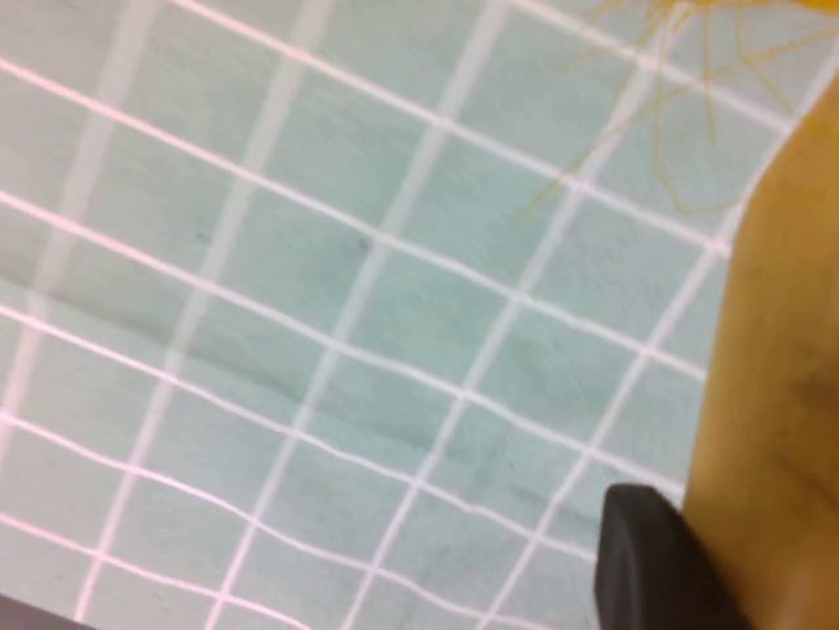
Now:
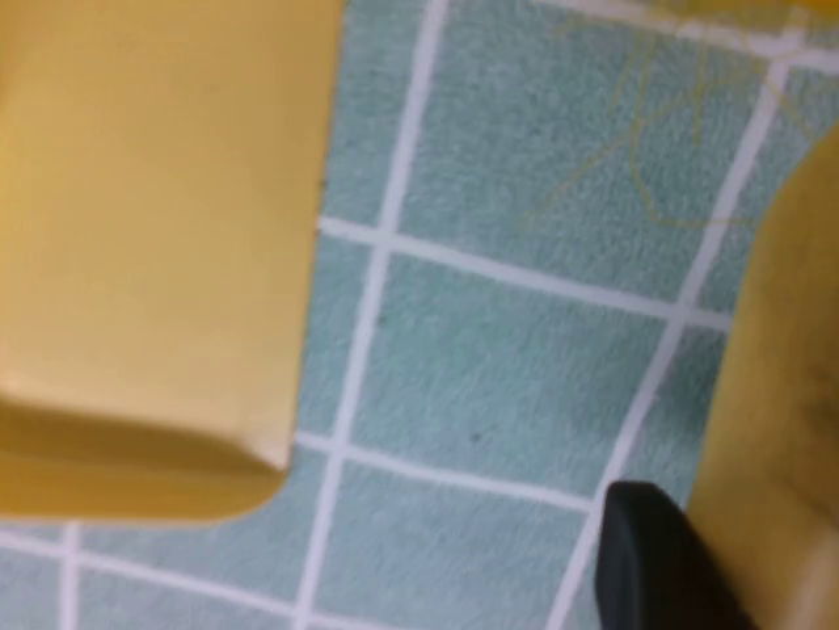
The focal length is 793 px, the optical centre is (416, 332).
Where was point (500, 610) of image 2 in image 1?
[364, 182]
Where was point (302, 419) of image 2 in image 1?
[263, 18]
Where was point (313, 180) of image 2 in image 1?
out of view
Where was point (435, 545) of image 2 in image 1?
[331, 126]
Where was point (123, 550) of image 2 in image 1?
[128, 105]
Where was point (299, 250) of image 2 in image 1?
out of view
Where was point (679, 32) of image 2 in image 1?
out of view
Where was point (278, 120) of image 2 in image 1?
out of view
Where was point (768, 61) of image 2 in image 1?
out of view
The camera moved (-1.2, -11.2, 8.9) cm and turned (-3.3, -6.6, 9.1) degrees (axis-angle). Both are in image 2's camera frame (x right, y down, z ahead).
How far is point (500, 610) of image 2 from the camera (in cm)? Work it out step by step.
Match in image 1: (364, 182)
Lens distortion: small
Corrected for the turn = (364, 182) rotated by (3.3, 6.6, -9.1) degrees = (428, 138)
Disparity in y = 138 − 610 = -472 px
Pixels from centre = 138 − 332 = -194 px
Depth = (focal length × move down − pixels from centre × move ahead) ÷ disparity = (793 × (-11.2) − (-194) × 8.9) ÷ (-472) = (-8881.6 − (-1726.6)) ÷ (-472) = -7155 ÷ (-472) = 15.2 cm
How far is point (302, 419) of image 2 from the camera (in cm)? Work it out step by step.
Match in image 1: (263, 18)
Lens distortion: small
Corrected for the turn = (263, 18) rotated by (3.3, 6.6, -9.1) degrees = (302, -8)
Disparity in y = -8 − 419 = -427 px
Pixels from centre = -8 − 332 = -340 px
Depth = (focal length × move down − pixels from centre × move ahead) ÷ disparity = (793 × (-11.2) − (-340) × 8.9) ÷ (-427) = (-8881.6 − (-3026)) ÷ (-427) = -5855.6 ÷ (-427) = 13.7 cm
